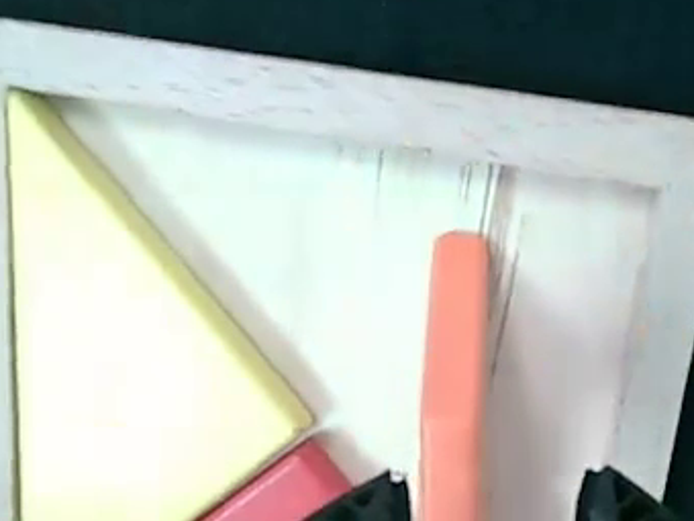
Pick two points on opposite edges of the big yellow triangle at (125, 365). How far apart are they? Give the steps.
Physical size: about 4.3 cm
Edge pixels: (12, 370), (265, 361)
Size in the image = sqrt((265 - 12)^2 + (370 - 361)^2) = 253 px
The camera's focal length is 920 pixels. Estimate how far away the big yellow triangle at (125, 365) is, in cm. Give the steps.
Depth = focal length * physical size / size in the image = 920 * 4.3 / 253 = 15.6 cm
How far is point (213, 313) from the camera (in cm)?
15.6
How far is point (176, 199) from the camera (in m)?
0.153
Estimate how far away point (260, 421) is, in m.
0.158
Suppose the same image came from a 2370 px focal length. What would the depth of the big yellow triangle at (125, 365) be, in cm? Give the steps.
Depth = focal length * physical size / size in the image = 2370 * 4.3 / 253 = 40.3 cm
